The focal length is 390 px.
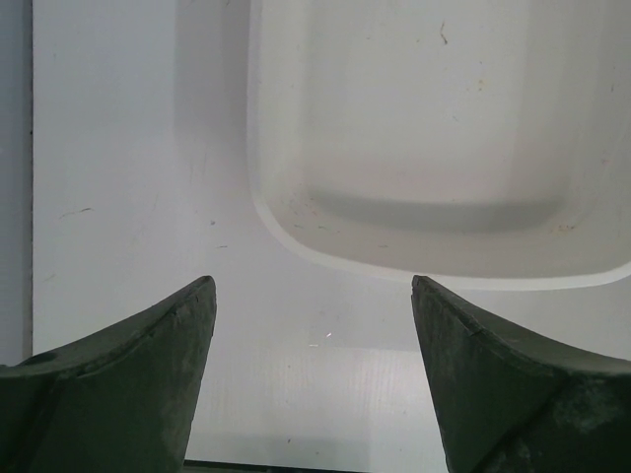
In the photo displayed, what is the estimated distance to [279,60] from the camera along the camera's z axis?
284 mm

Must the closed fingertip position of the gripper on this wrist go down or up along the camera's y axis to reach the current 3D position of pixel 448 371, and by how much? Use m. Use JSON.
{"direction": "down", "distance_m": 0.020}

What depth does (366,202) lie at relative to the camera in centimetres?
31.6

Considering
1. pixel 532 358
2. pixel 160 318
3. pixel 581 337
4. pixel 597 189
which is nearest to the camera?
pixel 532 358

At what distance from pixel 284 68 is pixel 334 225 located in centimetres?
13.0

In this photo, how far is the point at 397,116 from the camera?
1.017 ft

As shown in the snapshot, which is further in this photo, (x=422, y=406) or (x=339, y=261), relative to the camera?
(x=422, y=406)

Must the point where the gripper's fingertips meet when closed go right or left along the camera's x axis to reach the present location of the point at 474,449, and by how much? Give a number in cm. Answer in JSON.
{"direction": "right", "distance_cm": 4.0}

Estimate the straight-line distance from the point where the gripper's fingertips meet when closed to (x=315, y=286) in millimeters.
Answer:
175

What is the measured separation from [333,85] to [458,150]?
0.114 metres

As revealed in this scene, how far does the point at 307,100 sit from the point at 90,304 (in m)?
0.257

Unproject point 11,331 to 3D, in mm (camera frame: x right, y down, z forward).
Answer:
(-282, 87, 348)

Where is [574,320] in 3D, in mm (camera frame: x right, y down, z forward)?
(213, 70, 316)

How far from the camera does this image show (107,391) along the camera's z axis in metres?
0.072

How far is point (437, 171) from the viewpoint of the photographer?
12.28 inches

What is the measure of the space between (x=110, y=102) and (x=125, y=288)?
6.23 inches

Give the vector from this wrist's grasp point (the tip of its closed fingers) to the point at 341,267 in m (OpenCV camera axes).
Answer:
(0.017, 0.001, 0.095)

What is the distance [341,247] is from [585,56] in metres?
0.246

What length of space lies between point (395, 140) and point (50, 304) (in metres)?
0.331

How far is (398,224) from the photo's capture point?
0.316 meters

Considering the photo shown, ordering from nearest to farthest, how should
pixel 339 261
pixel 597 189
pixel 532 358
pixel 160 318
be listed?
1. pixel 532 358
2. pixel 160 318
3. pixel 339 261
4. pixel 597 189

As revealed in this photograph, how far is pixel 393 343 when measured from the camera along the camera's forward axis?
1.063 ft

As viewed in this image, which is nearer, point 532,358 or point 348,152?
point 532,358

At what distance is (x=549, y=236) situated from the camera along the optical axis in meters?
0.302

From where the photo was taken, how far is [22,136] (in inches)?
13.36

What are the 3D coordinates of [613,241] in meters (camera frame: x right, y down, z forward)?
(0.200, 0.003, 0.257)

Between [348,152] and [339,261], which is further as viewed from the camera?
[348,152]
